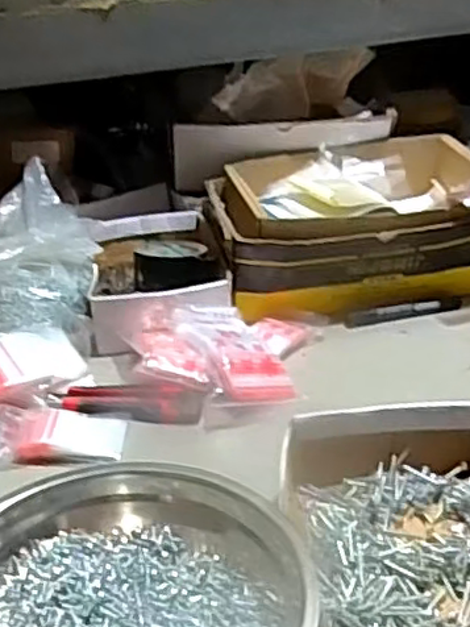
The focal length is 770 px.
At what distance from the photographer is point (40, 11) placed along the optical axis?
0.867 meters

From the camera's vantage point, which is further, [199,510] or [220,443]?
[220,443]

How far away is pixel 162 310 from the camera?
2.685 ft

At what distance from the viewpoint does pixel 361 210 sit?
0.897m

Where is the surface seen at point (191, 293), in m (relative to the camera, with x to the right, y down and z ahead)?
(-0.047, -0.020, 0.825)

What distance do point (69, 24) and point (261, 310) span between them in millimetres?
379

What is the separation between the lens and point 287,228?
32.95 inches

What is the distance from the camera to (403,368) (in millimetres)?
793

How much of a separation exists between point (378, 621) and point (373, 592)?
27mm

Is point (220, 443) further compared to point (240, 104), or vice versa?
point (240, 104)

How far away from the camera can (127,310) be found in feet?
2.693

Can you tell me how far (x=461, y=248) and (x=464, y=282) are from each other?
0.040 metres

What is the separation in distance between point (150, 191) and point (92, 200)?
0.087 m

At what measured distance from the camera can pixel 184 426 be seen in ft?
2.353

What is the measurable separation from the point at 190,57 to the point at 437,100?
0.440 m

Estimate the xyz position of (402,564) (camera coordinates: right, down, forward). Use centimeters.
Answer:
(11.7, 17.5, 53.4)

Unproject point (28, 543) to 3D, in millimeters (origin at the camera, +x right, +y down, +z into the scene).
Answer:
(-148, 164, 531)

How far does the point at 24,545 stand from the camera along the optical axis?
532 mm

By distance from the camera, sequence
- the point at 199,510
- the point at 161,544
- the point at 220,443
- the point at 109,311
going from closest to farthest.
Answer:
the point at 199,510 → the point at 161,544 → the point at 220,443 → the point at 109,311

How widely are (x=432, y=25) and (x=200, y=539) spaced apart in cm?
70.9

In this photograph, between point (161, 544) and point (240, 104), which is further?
point (240, 104)

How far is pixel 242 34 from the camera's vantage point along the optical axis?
36.80 inches

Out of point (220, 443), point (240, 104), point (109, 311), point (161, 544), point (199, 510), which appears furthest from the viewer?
point (240, 104)
